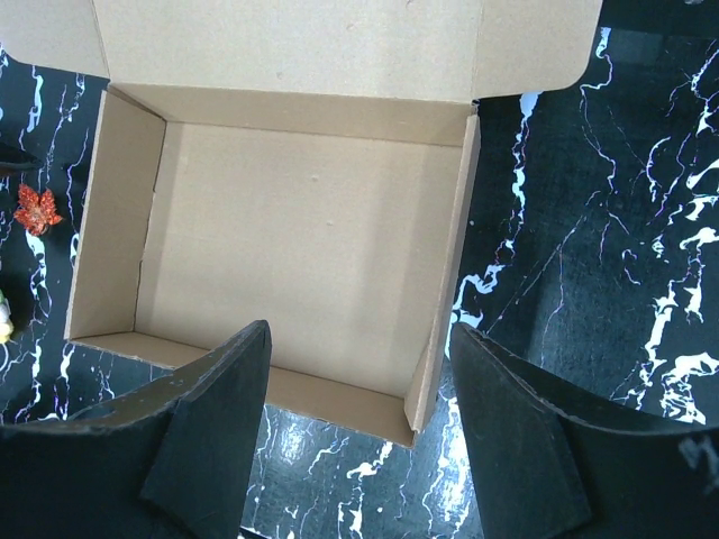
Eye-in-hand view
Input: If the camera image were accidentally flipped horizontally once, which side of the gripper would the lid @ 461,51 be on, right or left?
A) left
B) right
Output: A
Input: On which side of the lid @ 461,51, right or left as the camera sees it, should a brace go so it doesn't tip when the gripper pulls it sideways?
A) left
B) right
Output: A
